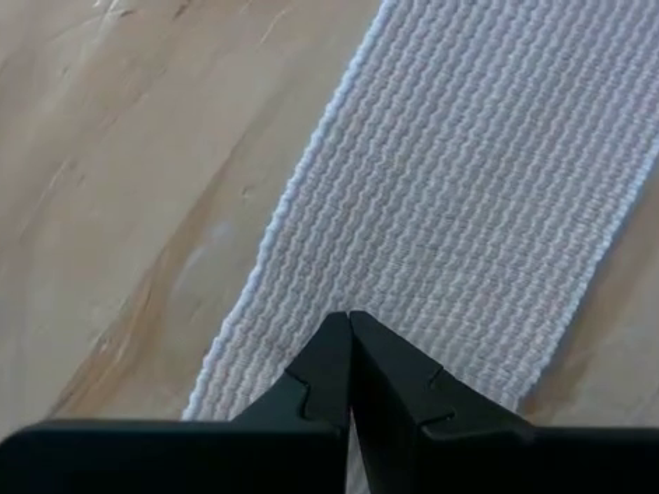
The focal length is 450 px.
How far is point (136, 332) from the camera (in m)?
0.106
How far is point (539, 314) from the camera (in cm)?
9.9
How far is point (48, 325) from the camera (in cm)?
10.7
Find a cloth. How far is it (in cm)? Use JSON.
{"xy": [504, 111], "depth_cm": 9.9}
